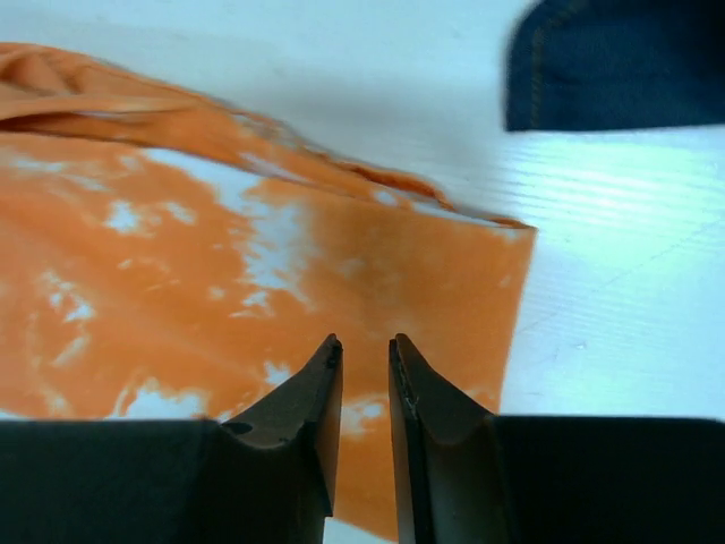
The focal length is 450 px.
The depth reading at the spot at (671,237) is 199 mm.
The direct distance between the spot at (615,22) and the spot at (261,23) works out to 158 mm.
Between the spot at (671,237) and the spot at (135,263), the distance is 263 mm.
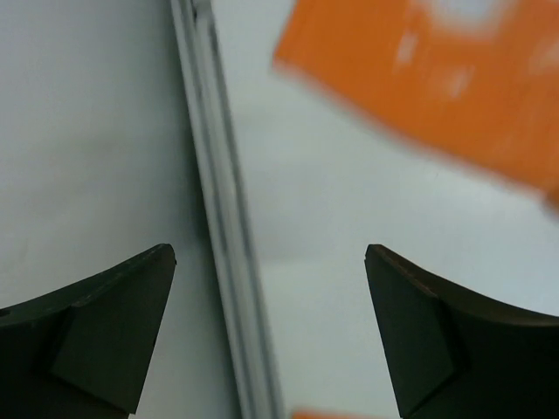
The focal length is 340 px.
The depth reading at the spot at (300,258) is 341 mm.
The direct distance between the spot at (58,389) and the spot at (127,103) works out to 323 mm.
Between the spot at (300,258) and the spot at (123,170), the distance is 191 mm.
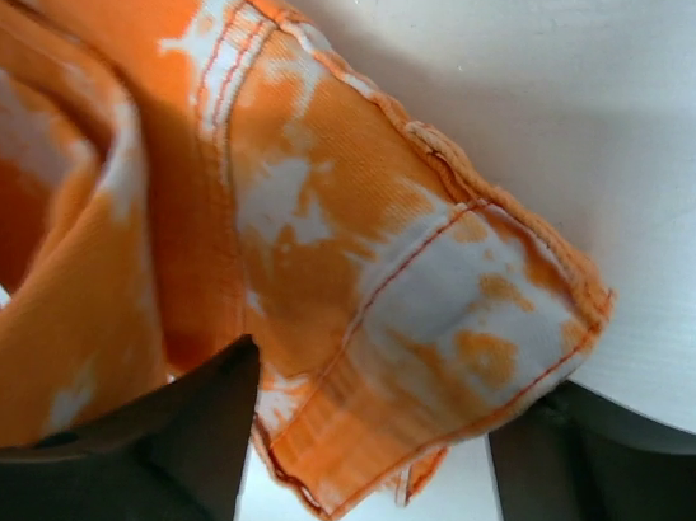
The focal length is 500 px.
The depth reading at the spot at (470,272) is 102 mm.
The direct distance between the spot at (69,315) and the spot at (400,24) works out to 103 mm.
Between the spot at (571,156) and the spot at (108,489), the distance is 114 mm.
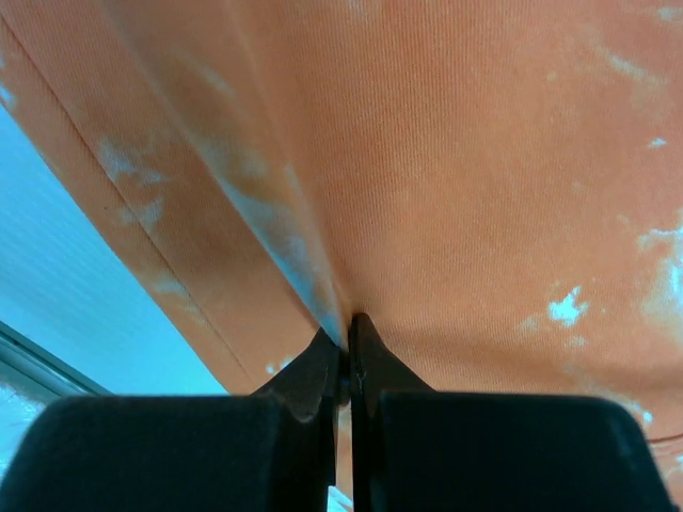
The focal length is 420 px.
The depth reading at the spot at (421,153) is 122 mm.
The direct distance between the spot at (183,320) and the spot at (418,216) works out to 107 mm.
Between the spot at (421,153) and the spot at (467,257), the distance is 40 mm.
